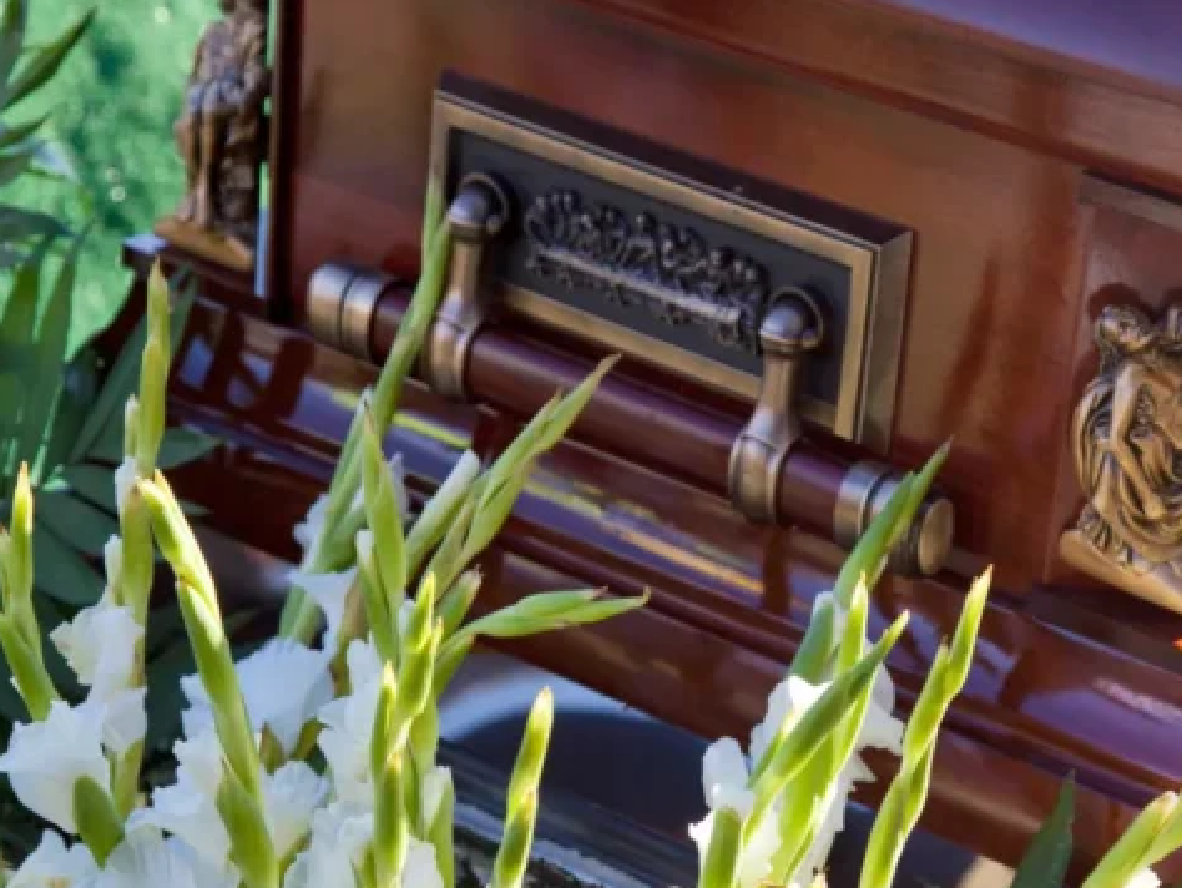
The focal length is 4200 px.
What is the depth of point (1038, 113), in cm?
184.9
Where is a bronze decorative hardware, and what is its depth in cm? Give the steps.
Location: (679, 258)
Opposite edges: (435, 145), (893, 355)
Size in the image = √((893 − 435)² + (355 − 145)²) = 504 px
Real size ≈ 24.0 cm
Depth = focal length × real size / size in the image = 4200 × 24.0 / 504 = 200.0 cm
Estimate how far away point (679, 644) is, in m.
2.070
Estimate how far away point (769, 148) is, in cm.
196.7
